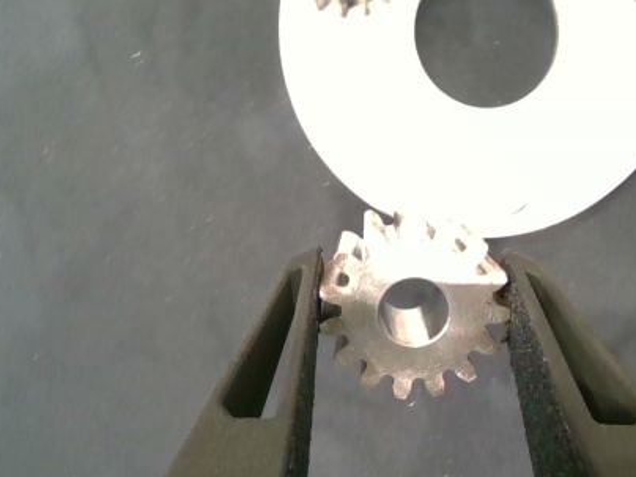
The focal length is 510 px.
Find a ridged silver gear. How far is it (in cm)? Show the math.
Position in the image: (414, 249)
Opposite edges: (393, 392), (433, 222)
Size in the image = √((433 - 393)² + (392 - 222)²) = 175 px
Physical size ≈ 3.9 cm
Depth = focal length × physical size / size in the image = 510 × 3.9 / 175 = 11.4 cm
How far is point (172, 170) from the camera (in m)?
0.185
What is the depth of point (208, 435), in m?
0.073
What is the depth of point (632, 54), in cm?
17.0
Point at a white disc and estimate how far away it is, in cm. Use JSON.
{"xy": [504, 167], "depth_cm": 17.8}
